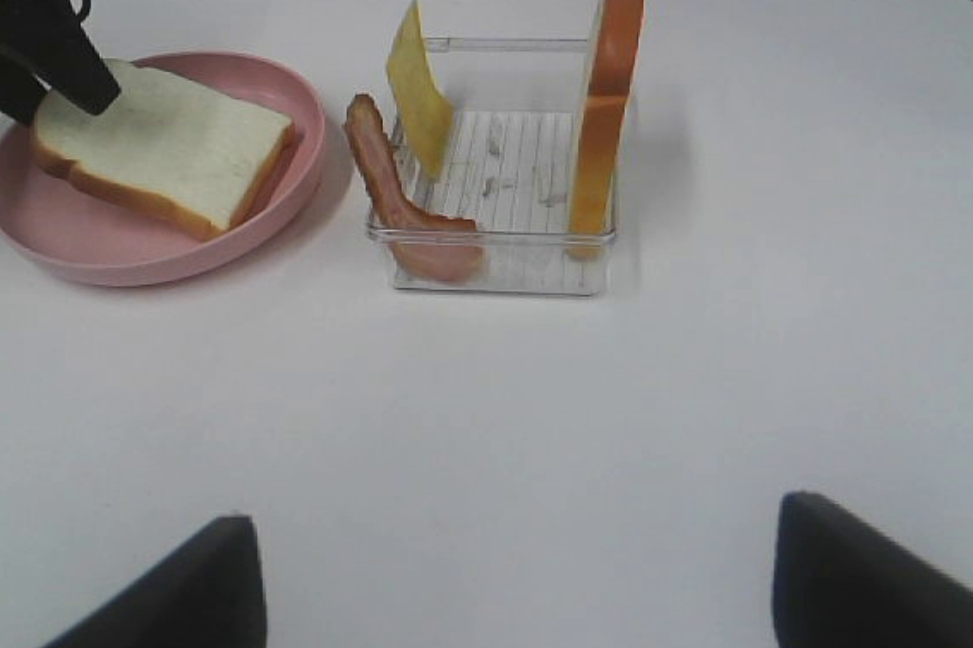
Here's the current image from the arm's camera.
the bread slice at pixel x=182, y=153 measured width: 13.4 cm
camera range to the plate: 51.4 cm
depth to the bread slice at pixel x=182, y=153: 51.7 cm
